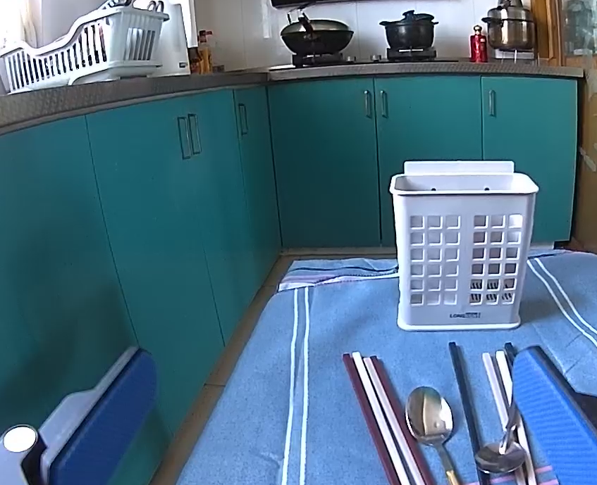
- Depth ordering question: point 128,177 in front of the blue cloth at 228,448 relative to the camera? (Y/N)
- N
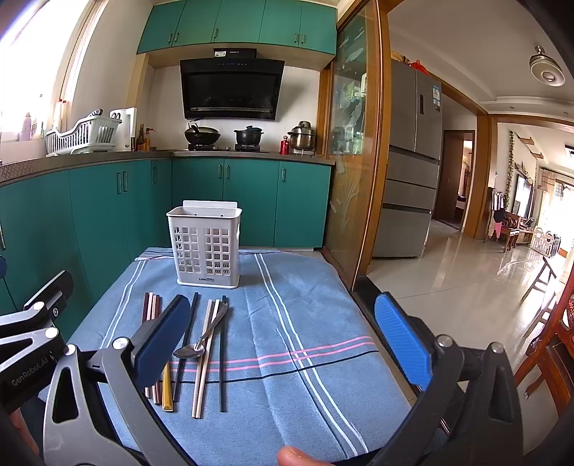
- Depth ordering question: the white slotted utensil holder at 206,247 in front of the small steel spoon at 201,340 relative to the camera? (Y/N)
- N
